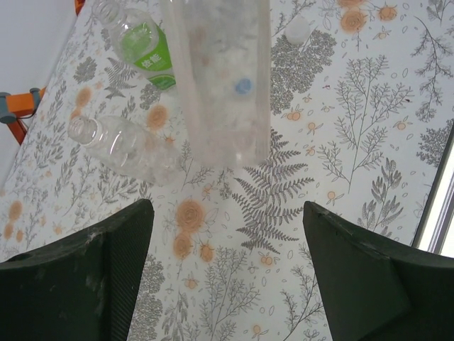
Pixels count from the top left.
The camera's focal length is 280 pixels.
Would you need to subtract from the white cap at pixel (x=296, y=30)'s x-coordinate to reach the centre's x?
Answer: Yes
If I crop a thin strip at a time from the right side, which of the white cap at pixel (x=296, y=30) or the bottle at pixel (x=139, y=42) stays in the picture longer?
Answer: The bottle
